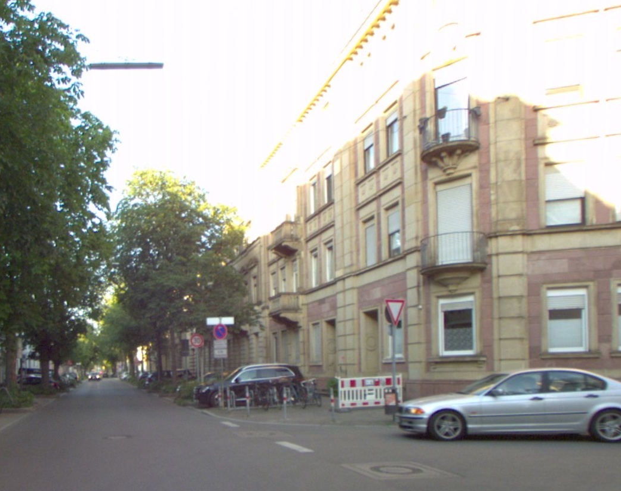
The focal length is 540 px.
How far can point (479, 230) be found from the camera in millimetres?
18414

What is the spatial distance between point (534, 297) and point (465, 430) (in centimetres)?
767

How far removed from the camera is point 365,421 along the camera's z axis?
1600 cm

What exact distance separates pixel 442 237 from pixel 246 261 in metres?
21.9

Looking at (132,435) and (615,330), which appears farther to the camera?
(615,330)

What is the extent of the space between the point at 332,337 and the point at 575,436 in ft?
50.6

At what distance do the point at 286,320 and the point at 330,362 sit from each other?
4.64 m

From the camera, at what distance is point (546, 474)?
8.62 meters

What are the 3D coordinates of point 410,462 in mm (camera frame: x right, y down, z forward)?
(1628, 3605, 9372)

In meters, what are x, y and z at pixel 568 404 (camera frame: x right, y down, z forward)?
(4.52, 3.01, 11.28)

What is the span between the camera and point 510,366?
17458mm

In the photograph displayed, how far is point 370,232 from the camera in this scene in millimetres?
23149

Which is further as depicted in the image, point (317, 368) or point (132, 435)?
point (317, 368)

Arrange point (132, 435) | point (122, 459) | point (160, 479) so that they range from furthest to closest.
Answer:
point (132, 435) → point (122, 459) → point (160, 479)

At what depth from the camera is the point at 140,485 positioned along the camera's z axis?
267 inches

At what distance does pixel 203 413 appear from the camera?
19.2m

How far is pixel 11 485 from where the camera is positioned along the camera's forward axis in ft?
21.6

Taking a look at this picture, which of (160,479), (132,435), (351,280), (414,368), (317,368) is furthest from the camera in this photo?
(317,368)

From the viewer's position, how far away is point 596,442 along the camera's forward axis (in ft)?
40.7

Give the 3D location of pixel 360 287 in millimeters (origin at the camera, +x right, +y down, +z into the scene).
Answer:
(1725, 1715, 23226)

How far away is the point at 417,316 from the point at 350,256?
17.8 ft

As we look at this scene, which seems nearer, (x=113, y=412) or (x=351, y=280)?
(x=113, y=412)

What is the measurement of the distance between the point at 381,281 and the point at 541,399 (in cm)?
1044
